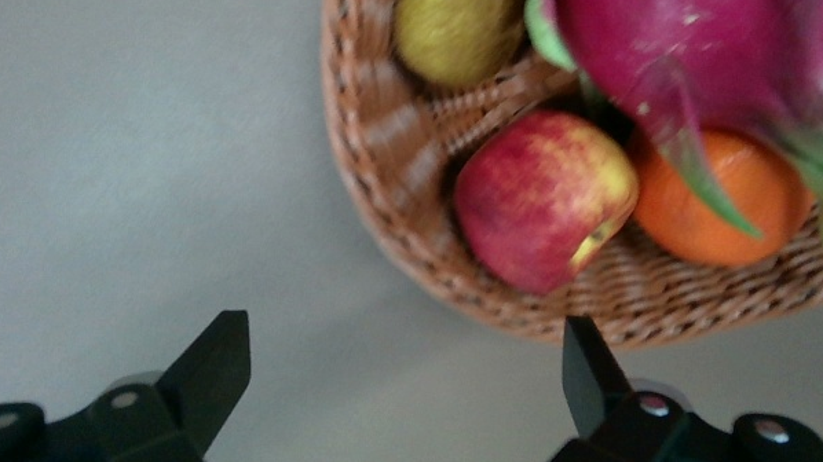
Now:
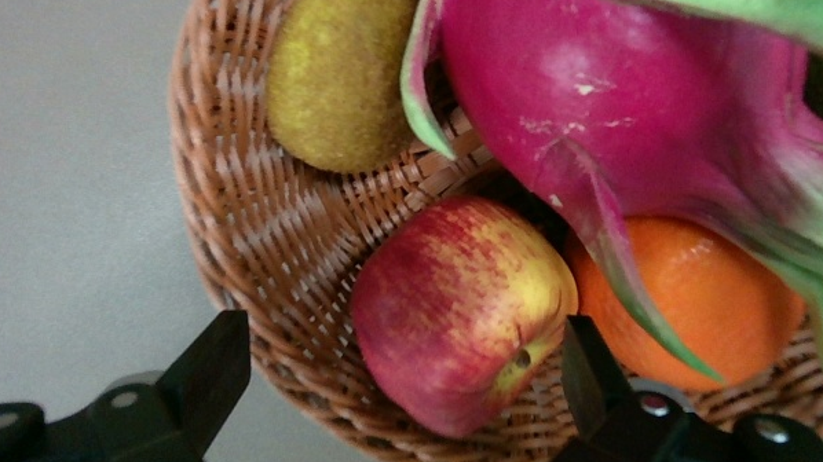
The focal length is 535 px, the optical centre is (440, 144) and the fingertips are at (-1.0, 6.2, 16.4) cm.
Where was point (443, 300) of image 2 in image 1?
[547, 182]
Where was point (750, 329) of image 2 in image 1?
[773, 216]
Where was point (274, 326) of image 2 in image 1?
[395, 202]
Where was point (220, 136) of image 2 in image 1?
[361, 48]
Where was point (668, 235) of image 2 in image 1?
[720, 142]
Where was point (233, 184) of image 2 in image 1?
[366, 88]
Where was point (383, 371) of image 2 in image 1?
[492, 238]
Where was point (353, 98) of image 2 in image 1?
[478, 22]
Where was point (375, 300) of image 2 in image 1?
[487, 183]
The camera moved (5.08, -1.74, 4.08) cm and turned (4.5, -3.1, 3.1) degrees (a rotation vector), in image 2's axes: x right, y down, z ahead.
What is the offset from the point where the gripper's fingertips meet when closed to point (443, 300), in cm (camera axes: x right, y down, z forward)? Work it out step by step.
Match in image 1: (547, 182)
Lens distortion: small
Corrected for the turn = (547, 182) rotated by (-4.5, 3.1, -3.1) degrees = (582, 219)
Parallax in x = 582 - 443 = 139 px
Pixels from centre = 582 - 440 = 142 px
Depth = (focal length * move right - pixels from centre * move ahead) / parallax = (535 * 5.08 - 142 * 4.08) / 139 = (2717.8 - 579.36) / 139 = 2138.44 / 139 = 15.4 cm
Right of the camera = (x - centre x) * depth / focal length = (443 - 440) * 15.4 / 535 = 0.1 cm
Down from the camera = (y - centre y) * depth / focal length = (300 - 144) * 15.4 / 535 = 4.5 cm
Offset = (right, down, depth) - fingertips = (0.1, 4.5, 15.4) - (-1.0, 6.2, 16.4) = (1.1, -1.7, -1.0) cm
Would the fingertips close on that exact spot? maybe
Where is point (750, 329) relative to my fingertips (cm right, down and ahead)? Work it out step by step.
Match in image 1: (773, 216)
Lens distortion: small
Corrected for the turn = (773, 216) rotated by (-4.5, 3.1, -3.1) degrees = (824, 243)
Parallax in y = 243 - 329 = -86 px
Pixels from centre = 243 - 144 = 99 px
Depth = (focal length * move down - pixels from centre * move ahead) / parallax = (535 * (-1.74) - 99 * 4.08) / (-86) = (-930.9 - 403.92) / (-86) = -1334.82 / (-86) = 15.5 cm
Right of the camera: about 9.1 cm
Down from the camera: about 5.5 cm
Offset = (right, down, depth) - fingertips = (9.1, 5.5, 15.5) - (-1.0, 6.2, 16.4) = (10.1, -0.7, -0.9) cm
Would the fingertips close on that exact spot? no
